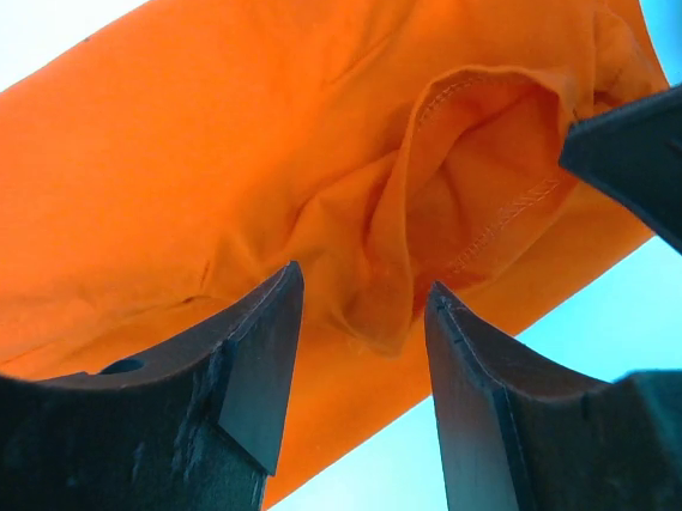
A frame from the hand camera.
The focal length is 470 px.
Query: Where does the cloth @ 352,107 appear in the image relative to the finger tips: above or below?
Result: above
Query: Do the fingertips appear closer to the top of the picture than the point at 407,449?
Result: yes
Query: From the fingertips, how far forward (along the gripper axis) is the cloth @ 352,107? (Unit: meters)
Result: 0.075
